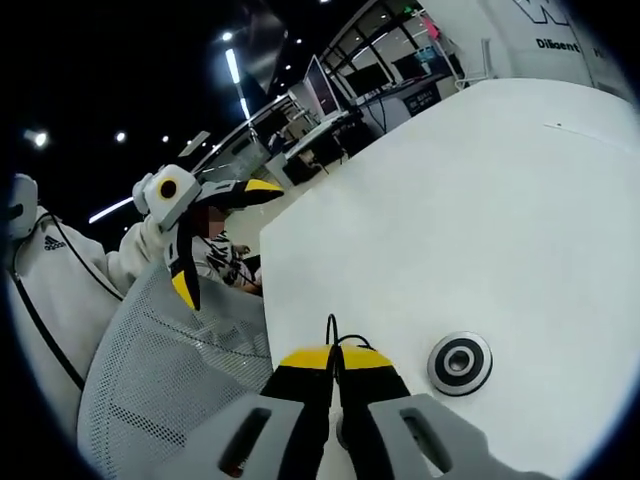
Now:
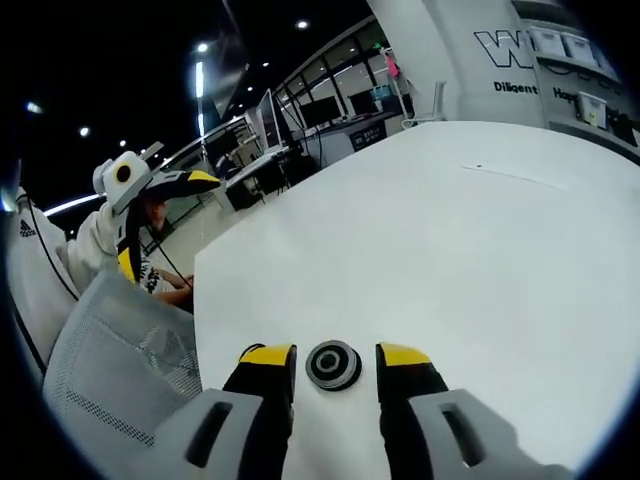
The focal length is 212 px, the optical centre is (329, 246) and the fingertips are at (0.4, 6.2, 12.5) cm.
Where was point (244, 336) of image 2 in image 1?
[317, 317]
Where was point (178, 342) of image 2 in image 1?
[244, 329]
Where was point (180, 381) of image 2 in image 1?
[247, 370]
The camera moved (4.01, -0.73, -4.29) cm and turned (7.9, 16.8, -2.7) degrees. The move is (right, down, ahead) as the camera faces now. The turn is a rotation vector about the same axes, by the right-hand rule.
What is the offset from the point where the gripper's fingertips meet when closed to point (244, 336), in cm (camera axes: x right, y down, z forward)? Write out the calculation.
Match in image 1: (317, 317)
Lens distortion: too large to triangulate
Estimated depth: about 22.4 cm
Right of the camera: about -10.2 cm
Down from the camera: about 10.9 cm
From the fingertips = (right, down, depth) - fingertips = (-10.2, 10.9, 22.4) - (0.4, 6.2, 12.5) = (-10.6, 4.7, 9.9) cm
Between the fingers? no
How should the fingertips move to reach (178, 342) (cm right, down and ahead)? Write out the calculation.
Match in image 1: (244, 329)
Lens distortion: too large to triangulate
Estimated depth: about 23.3 cm
Right of the camera: about -22.6 cm
Down from the camera: about 14.4 cm
From the fingertips = (right, down, depth) - fingertips = (-22.6, 14.4, 23.3) - (0.4, 6.2, 12.5) = (-23.0, 8.2, 10.8) cm
Between the fingers? no
